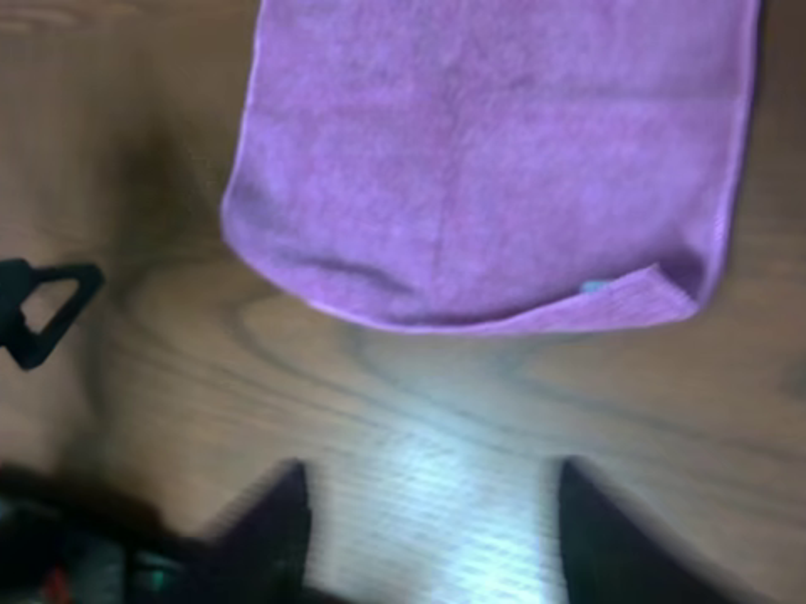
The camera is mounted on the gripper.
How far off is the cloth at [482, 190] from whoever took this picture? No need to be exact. 0.30 m
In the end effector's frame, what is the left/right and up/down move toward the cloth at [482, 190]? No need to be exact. right 0.03 m / up 0.00 m
